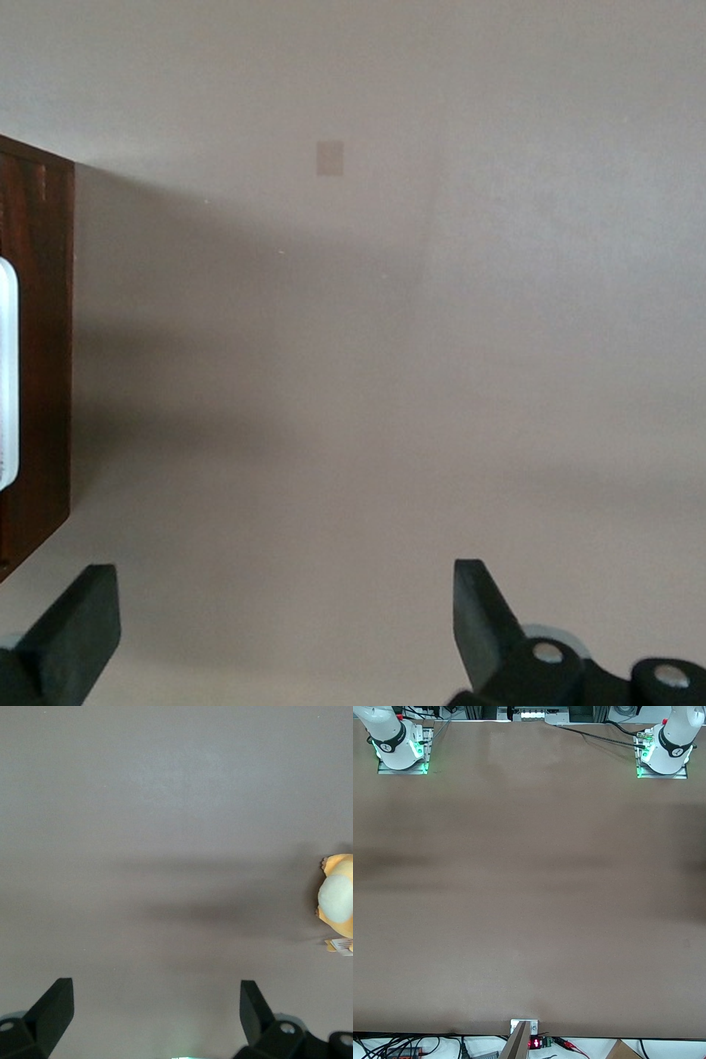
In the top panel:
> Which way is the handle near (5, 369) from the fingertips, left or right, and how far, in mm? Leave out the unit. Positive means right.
-208
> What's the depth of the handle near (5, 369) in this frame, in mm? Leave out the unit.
392
